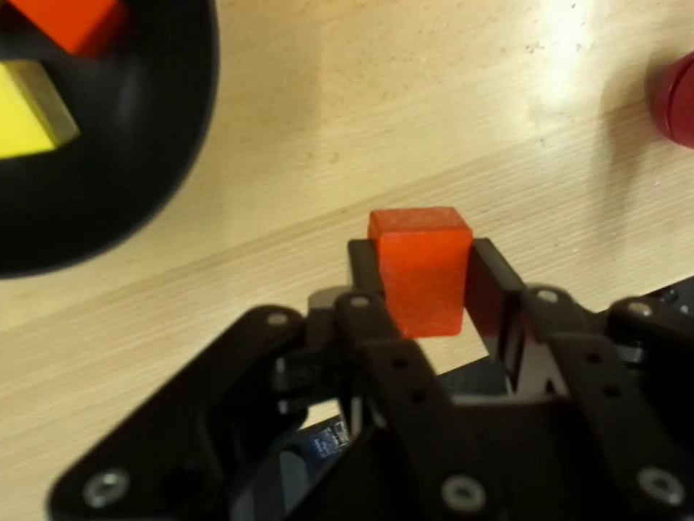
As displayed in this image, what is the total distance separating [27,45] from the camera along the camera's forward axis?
24.4 cm

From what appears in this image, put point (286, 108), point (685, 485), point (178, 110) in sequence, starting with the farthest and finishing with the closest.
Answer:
point (286, 108) > point (178, 110) > point (685, 485)

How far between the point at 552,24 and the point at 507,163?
0.248ft

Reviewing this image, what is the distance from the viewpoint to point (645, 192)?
0.32 m

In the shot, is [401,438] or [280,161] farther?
[280,161]

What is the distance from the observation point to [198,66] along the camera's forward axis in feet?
0.69

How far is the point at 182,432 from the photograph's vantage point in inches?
3.35

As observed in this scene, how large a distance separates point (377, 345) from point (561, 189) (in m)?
0.25

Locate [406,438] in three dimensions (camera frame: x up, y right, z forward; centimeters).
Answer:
(-2.6, 0.9, 7.6)

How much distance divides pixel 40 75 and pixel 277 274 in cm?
14.8

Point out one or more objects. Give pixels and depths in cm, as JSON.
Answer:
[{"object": "red-orange block", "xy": [425, 289], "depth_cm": 16.2}, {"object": "bowl", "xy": [133, 180], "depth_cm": 24.1}]

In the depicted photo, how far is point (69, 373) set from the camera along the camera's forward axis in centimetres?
30.5

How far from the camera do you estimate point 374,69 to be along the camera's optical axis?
10.91 inches

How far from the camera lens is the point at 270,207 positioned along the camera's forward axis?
0.29 metres

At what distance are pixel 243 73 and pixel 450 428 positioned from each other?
0.773 feet

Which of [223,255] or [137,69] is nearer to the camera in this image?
[137,69]

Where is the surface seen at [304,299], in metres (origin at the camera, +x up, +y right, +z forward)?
(-0.023, -0.025, 0.311)

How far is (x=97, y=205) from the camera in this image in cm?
24.1
